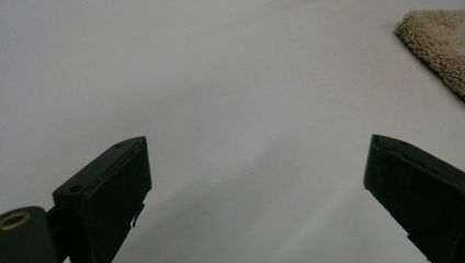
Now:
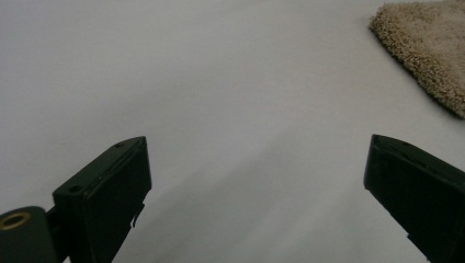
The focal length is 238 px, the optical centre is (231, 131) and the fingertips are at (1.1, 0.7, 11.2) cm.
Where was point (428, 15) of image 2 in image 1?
[451, 22]
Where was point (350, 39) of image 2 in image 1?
[377, 42]
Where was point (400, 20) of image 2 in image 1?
[426, 25]
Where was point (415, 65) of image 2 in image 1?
[441, 65]
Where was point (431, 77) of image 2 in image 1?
[457, 76]
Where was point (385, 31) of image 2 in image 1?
[411, 35]
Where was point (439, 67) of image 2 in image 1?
[464, 67]
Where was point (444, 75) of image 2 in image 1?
out of view
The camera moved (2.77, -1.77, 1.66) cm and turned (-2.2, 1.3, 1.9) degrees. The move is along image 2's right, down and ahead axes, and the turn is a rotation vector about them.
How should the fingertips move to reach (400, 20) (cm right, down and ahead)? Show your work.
Same point in image 1: (426, 25)
Lens distortion: small
Corrected for the turn = (426, 25) rotated by (2.2, -1.3, -1.9) degrees = (417, 10)
Disparity in x = 417 - 400 = 17 px
Pixels from centre = 417 - 231 = 186 px
Depth = (focal length * move right - pixels from centre * move ahead) / disparity = (238 * 2.77 - 186 * 1.66) / 17 = (659.26 - 308.76) / 17 = 350.5 / 17 = 20.6 cm
Right of the camera ~ 14.8 cm
Down from the camera ~ -9.7 cm
From the fingertips = (right, down, depth) - fingertips = (14.8, -9.7, 20.6) - (1.1, 0.7, 11.2) = (13.7, -10.4, 9.4) cm
Between the fingers? no
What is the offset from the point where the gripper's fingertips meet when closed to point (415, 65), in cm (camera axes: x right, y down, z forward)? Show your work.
Same point in image 1: (441, 65)
Lens distortion: small
Corrected for the turn = (441, 65) rotated by (2.2, -1.3, -1.9) degrees = (432, 50)
Disparity in x = 432 - 415 = 17 px
Pixels from centre = 432 - 231 = 201 px
Depth = (focal length * move right - pixels from centre * move ahead) / disparity = (238 * 2.77 - 201 * 1.66) / 17 = (659.26 - 333.66) / 17 = 325.6 / 17 = 19.2 cm
Right of the camera ~ 15.0 cm
Down from the camera ~ -5.4 cm
From the fingertips = (right, down, depth) - fingertips = (15.0, -5.4, 19.2) - (1.1, 0.7, 11.2) = (13.9, -6.1, 8.0) cm
Between the fingers? no
